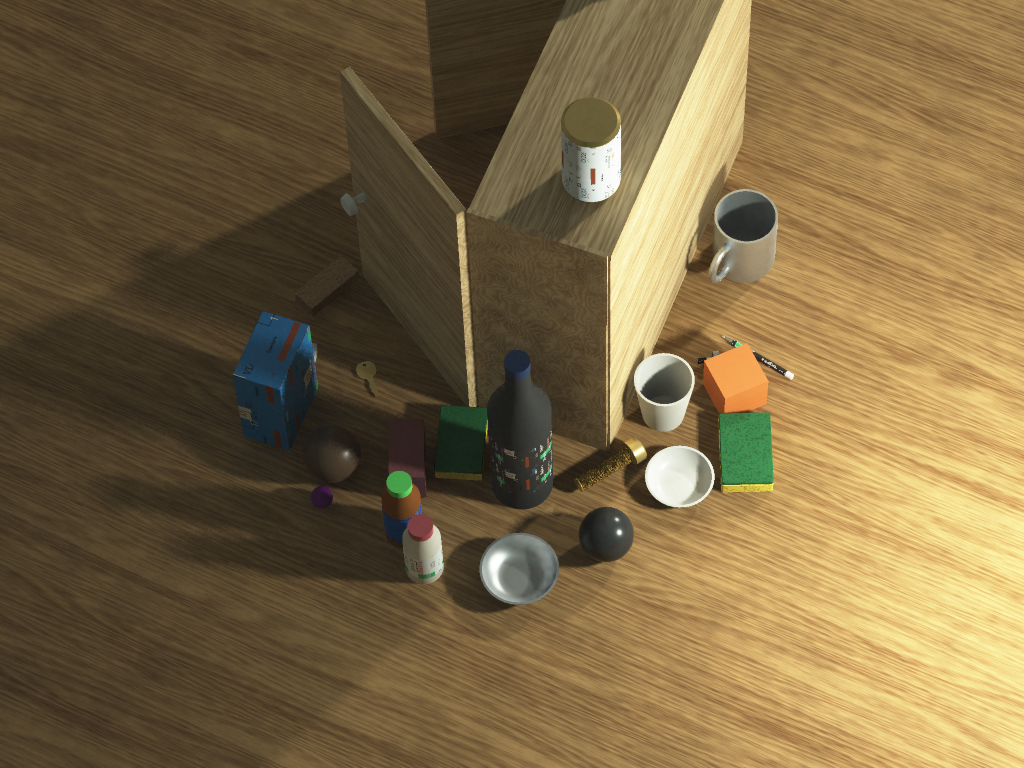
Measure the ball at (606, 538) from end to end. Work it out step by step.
Actual span: about 6.4 cm
Opposite edges: (606, 507), (606, 561)
Apparent span = 561 - 507 = 54 px
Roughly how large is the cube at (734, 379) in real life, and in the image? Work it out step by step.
Actual span: about 7.9 cm
Opposite edges: (723, 353), (747, 411)
Apparent span = sqrt((747 - 723)^2 + (411 - 353)^2) = 63 px
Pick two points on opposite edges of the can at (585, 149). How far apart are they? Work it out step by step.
Actual span: about 6.5 cm
Opposite edges: (561, 149), (620, 149)
Apparent span = 620 - 561 = 59 px
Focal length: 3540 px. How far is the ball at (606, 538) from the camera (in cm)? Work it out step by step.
Depth = focal length * actual span / apparent span = 3540 * 6.4 / 54 = 419.6 cm
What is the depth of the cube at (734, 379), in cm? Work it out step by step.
Depth = focal length * actual span / apparent span = 3540 * 7.9 / 63 = 443.9 cm
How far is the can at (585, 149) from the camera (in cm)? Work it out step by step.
Depth = focal length * actual span / apparent span = 3540 * 6.5 / 59 = 390.0 cm
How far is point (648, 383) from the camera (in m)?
4.349
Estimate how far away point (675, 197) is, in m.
4.220
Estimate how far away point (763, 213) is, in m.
4.444
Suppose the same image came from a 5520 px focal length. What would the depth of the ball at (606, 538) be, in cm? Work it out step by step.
Depth = focal length * actual span / apparent span = 5520 * 6.4 / 54 = 654.2 cm
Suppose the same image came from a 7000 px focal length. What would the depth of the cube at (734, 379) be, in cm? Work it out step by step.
Depth = focal length * actual span / apparent span = 7000 * 7.9 / 63 = 877.8 cm
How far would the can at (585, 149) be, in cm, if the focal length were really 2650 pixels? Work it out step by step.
Depth = focal length * actual span / apparent span = 2650 * 6.5 / 59 = 291.9 cm
